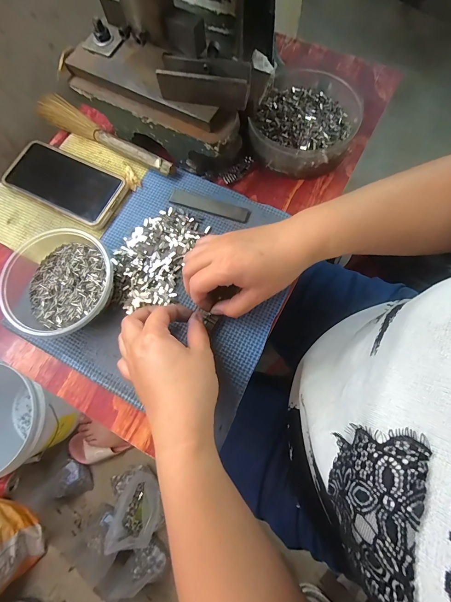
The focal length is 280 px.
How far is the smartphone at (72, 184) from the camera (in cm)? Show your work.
Edges: (16, 157), (116, 206)
True size across the line of sight ≈ 14.1 cm
Size in the image = √((116 − 16)² + (206 − 157)²) = 111 px
Depth = focal length × true size ÷ size in the image = 280 × 14.1 ÷ 111 = 35.6 cm
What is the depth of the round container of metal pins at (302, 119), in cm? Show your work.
Edges: (248, 121), (362, 121)
True size across the line of sight ≈ 14.6 cm
Size in the image = 362 − 248 = 114 px
Depth = focal length × true size ÷ size in the image = 280 × 14.6 ÷ 114 = 35.9 cm
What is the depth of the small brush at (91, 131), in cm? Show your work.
Edges: (40, 99), (166, 175)
True size across the line of sight ≈ 19.5 cm
Size in the image = √((166 − 40)² + (175 − 99)²) = 147 px
Depth = focal length × true size ÷ size in the image = 280 × 19.5 ÷ 147 = 37.1 cm
